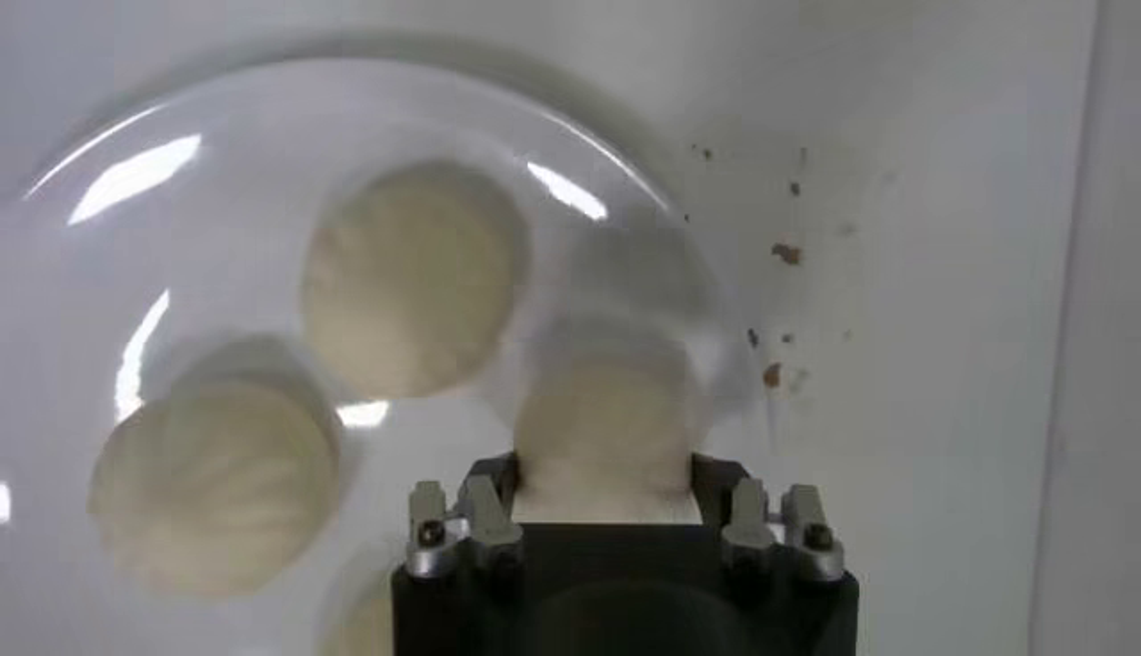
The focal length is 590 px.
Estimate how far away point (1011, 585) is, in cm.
32.0
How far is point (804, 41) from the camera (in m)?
0.285
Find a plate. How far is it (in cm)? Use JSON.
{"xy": [106, 172], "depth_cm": 22.5}
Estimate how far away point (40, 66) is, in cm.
23.4
